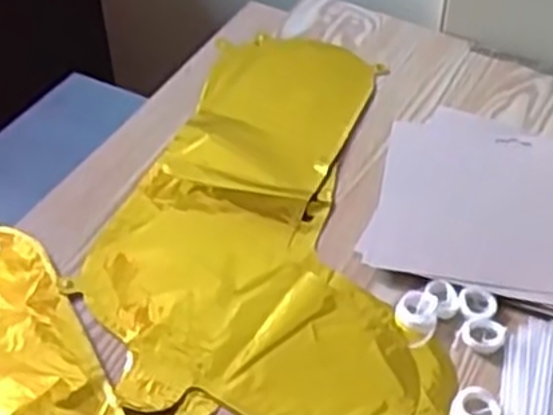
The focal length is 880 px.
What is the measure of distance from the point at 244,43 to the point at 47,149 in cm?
20.9

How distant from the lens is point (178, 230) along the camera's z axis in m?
0.651

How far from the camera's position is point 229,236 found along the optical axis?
0.647 m

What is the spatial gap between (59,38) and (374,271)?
29.11 inches

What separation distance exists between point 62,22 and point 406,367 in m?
0.814

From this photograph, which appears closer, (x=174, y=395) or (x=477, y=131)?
(x=174, y=395)

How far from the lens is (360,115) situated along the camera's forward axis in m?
0.750

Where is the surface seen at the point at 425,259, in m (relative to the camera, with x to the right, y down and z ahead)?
(0.104, 0.037, 0.615)

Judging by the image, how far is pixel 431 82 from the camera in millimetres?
782

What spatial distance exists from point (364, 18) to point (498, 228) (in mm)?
305

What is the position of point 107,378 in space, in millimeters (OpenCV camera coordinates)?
(-107, 108, 548)

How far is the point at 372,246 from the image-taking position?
2.058 feet

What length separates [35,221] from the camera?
65.8cm

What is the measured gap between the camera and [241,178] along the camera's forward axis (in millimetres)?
685

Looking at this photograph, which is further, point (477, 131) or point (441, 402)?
point (477, 131)

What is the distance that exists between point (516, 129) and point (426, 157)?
9.1cm

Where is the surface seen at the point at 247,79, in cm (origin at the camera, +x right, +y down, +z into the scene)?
(-2.6, -11.2, 78.8)

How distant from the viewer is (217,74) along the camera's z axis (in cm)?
79.2

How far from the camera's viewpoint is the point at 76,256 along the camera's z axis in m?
0.629

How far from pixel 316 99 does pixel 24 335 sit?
13.04 inches
